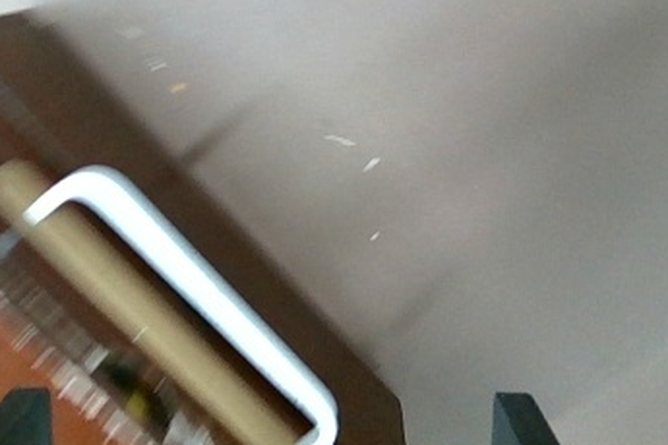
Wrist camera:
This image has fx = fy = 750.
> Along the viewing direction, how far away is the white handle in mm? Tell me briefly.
The white handle has a depth from the camera of 300 mm.
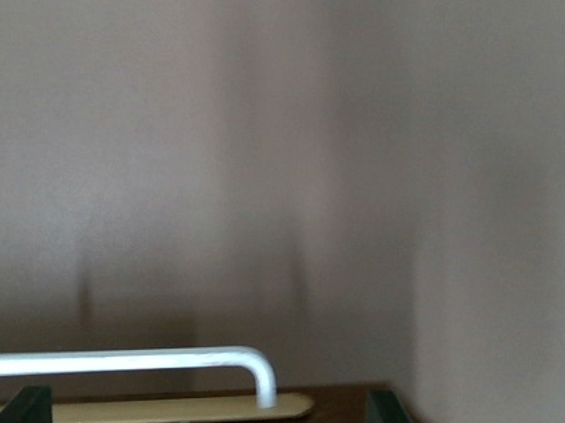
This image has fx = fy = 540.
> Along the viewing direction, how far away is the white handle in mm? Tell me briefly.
The white handle has a depth from the camera of 286 mm.
